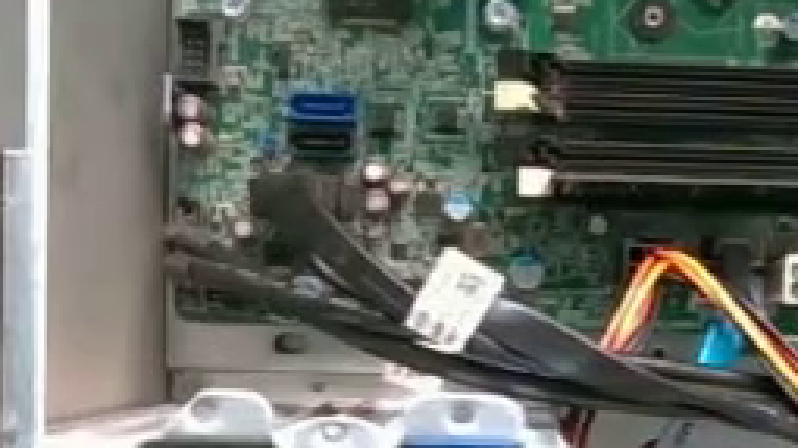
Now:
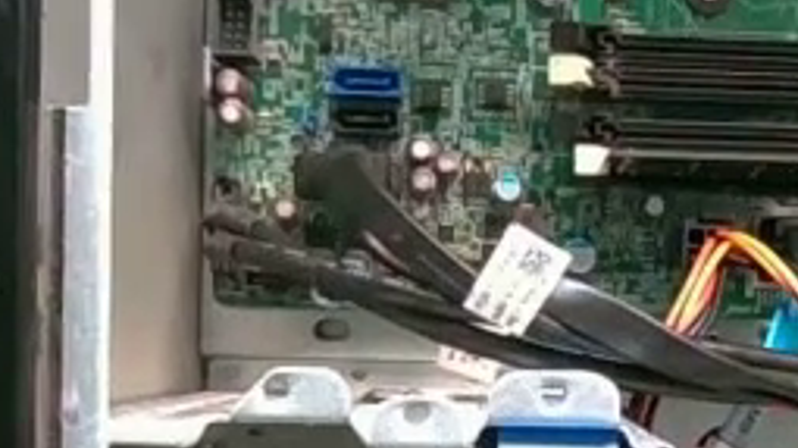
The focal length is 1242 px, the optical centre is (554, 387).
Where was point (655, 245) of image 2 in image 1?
[600, 263]
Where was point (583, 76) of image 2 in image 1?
[528, 101]
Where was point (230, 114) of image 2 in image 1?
[190, 138]
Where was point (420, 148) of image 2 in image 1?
[374, 171]
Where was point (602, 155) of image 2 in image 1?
[545, 177]
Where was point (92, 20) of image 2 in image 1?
[28, 70]
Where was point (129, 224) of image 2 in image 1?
[87, 246]
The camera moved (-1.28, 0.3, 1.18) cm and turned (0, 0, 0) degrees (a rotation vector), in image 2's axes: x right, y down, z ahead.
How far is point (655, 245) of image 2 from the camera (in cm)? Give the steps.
In image 1: (600, 263)
Lens distortion: small
With the camera's turn undone = (600, 263) rotated by (0, 0, 0) degrees = (600, 263)
Parallax in x = 600 - 655 = -55 px
Pixels from centre = 600 - 554 = 46 px
Depth = (focal length × move right - pixels from centre × move ahead) / parallax = (1242 × (-1.28) - 46 × 1.18) / (-55) = (-1589.76 - 54.28) / (-55) = -1644.04 / (-55) = 29.9 cm
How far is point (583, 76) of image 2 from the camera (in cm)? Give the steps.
In image 1: (528, 101)
Lens distortion: small
With the camera's turn undone = (528, 101) rotated by (0, 0, 0) degrees = (528, 101)
Parallax in x = 528 - 583 = -55 px
Pixels from centre = 528 - 554 = -26 px
Depth = (focal length × move right - pixels from centre × move ahead) / parallax = (1242 × (-1.28) - (-26) × 1.18) / (-55) = (-1589.76 - (-30.68)) / (-55) = -1559.08 / (-55) = 28.3 cm
